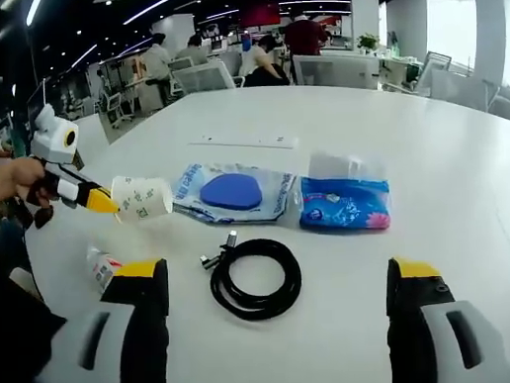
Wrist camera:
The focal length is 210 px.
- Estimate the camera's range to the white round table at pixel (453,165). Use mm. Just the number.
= 373
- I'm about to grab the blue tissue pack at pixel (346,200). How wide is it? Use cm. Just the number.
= 7
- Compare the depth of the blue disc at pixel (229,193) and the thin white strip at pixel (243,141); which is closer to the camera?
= blue disc
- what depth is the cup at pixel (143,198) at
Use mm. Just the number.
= 241
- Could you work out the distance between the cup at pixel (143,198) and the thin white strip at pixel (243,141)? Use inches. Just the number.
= 13
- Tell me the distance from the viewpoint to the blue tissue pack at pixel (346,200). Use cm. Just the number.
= 30
